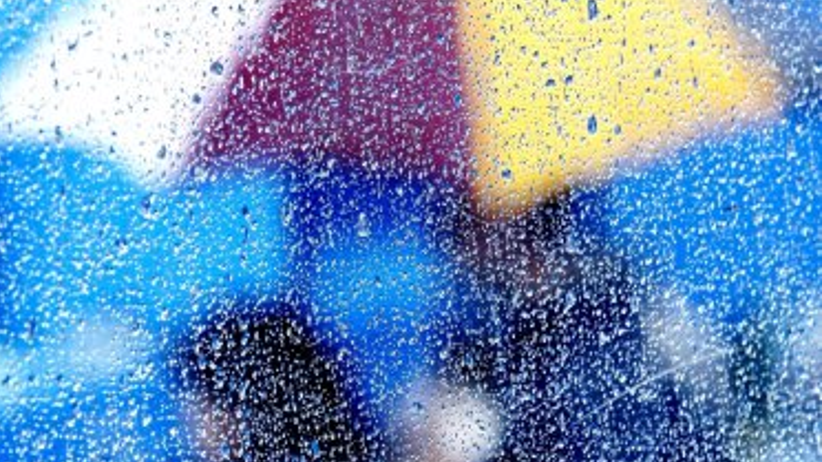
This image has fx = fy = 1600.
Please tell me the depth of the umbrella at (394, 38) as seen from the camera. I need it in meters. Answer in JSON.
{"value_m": 2.19}

